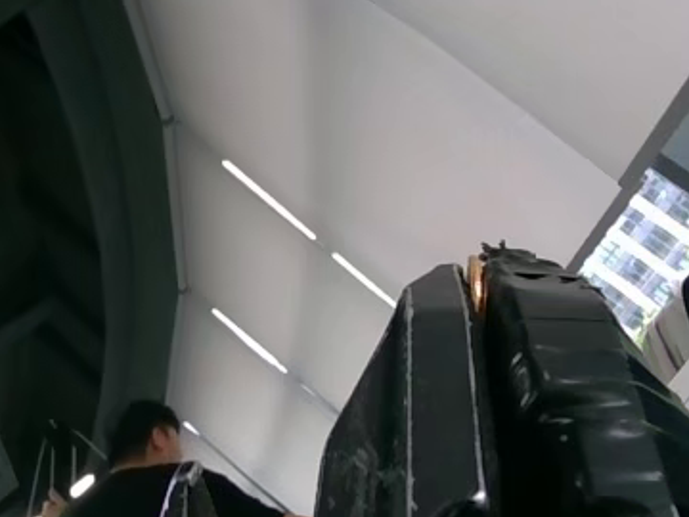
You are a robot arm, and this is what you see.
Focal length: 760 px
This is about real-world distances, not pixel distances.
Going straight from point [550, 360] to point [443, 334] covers 1.1 cm.
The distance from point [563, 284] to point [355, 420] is 2.7 cm.
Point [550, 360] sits 6.9 cm from the camera.
